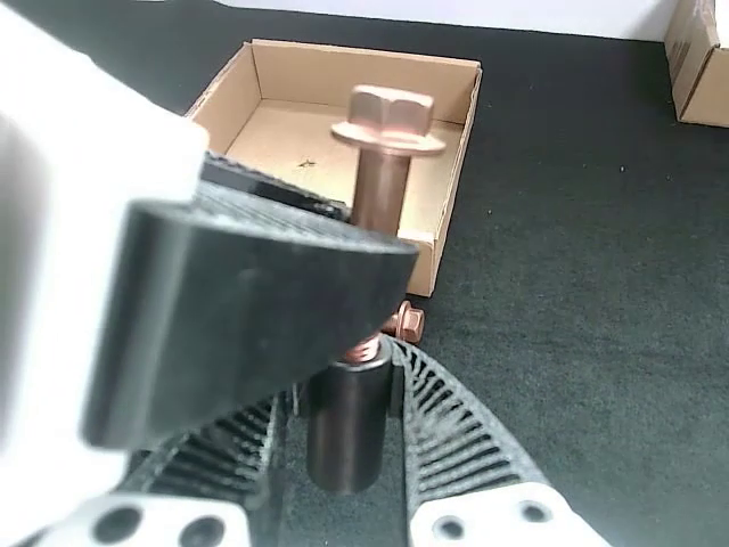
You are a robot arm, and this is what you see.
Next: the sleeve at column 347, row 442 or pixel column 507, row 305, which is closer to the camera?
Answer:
the sleeve at column 347, row 442
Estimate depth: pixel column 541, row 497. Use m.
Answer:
0.080 metres
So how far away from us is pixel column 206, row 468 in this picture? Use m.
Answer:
0.086 metres
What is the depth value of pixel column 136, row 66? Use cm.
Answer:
40.7 centimetres
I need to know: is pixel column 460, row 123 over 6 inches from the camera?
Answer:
yep
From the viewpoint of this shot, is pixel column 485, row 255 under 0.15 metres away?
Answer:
nope
